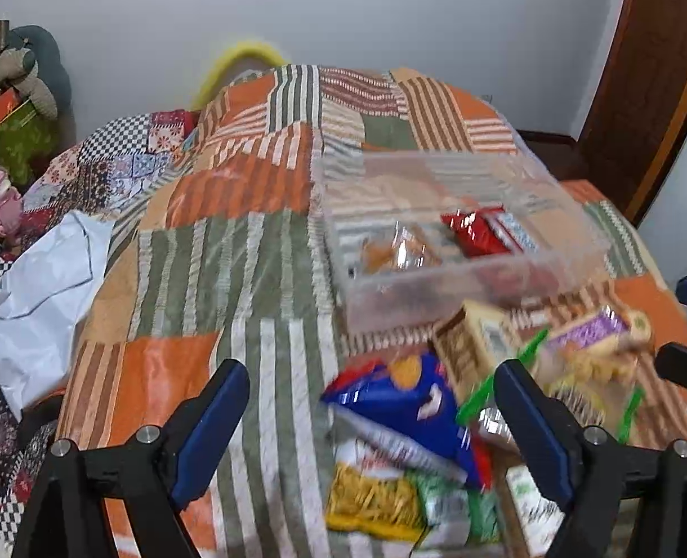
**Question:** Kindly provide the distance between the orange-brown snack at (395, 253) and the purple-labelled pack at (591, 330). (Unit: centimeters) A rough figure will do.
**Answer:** 18

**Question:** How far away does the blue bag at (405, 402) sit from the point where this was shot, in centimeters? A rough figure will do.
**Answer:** 18

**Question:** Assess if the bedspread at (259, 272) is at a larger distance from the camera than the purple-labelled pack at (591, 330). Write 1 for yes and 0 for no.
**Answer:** 1

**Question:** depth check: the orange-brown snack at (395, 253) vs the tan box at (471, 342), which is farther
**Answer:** orange-brown snack

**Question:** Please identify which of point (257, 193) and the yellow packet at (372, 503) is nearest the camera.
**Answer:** yellow packet at (372, 503)

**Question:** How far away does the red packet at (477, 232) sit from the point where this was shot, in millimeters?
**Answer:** 320

